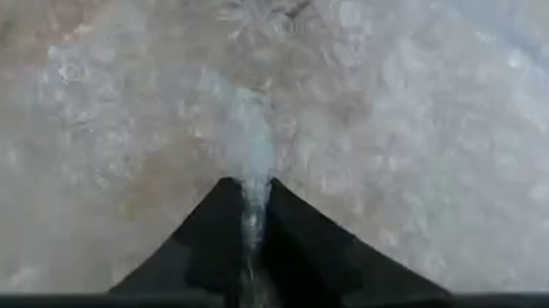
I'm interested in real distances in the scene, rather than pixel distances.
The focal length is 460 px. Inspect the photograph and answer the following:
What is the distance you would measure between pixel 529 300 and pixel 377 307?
0.048ft

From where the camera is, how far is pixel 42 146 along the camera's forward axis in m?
0.136

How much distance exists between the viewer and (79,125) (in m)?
0.138

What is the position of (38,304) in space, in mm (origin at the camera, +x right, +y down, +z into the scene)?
(-18, 11, 33)

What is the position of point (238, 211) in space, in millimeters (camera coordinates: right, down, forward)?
(-7, 11, 87)

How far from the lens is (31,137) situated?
5.37 inches

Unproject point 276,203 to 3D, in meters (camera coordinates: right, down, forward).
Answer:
(0.000, 0.009, 0.091)

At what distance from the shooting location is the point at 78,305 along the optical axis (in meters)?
0.033

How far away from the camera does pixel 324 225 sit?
0.081 metres

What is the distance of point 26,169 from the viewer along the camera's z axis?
13.4 cm

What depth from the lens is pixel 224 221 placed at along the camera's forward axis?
8.1 centimetres

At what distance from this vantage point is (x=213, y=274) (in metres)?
0.062

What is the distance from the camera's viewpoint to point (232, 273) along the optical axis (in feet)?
0.215
